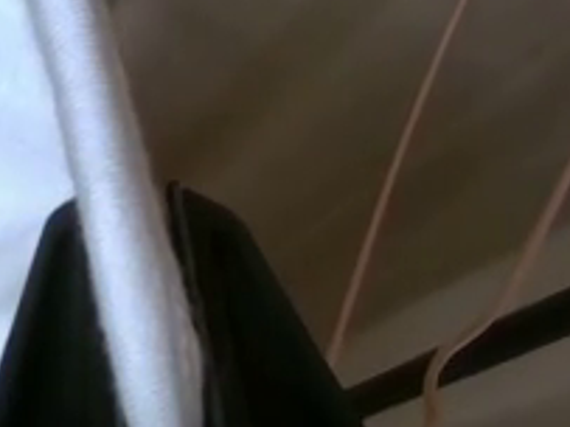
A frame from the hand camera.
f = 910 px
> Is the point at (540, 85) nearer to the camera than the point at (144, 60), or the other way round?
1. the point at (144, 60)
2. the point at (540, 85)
2
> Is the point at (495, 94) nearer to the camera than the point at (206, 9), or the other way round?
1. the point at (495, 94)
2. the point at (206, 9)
1
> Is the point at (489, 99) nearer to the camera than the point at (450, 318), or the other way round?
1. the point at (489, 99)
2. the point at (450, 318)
1
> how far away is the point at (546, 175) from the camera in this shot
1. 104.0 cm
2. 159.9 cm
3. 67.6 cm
3
